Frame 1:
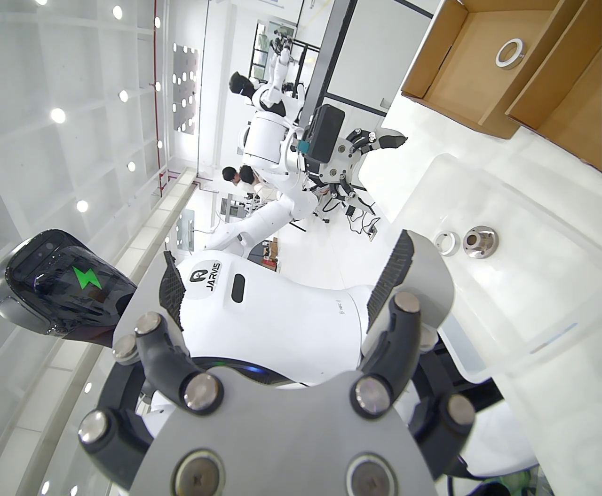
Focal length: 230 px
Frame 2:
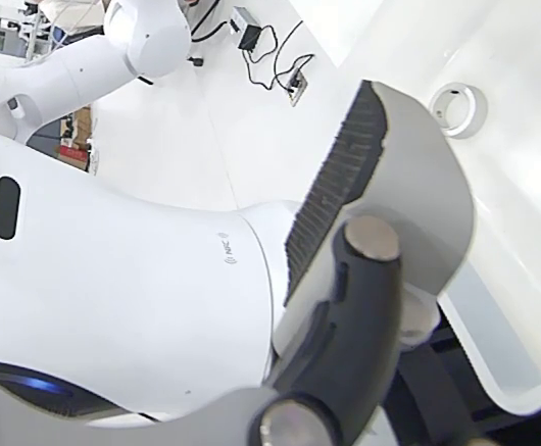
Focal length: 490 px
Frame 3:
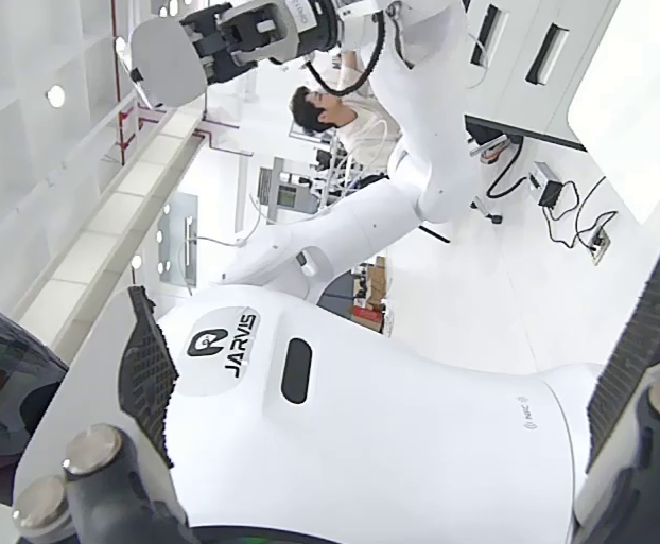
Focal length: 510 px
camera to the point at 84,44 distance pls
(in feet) 16.1 ft
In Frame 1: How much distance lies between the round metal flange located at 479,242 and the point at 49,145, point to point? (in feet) 14.5 ft
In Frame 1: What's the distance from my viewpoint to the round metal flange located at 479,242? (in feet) 1.1 ft
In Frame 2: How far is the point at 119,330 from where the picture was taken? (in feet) 1.4 ft
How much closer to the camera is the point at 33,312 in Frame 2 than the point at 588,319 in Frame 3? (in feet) 4.9 ft
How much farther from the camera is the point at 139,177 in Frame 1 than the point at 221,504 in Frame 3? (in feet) 14.7 ft
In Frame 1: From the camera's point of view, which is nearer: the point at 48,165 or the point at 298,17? the point at 48,165
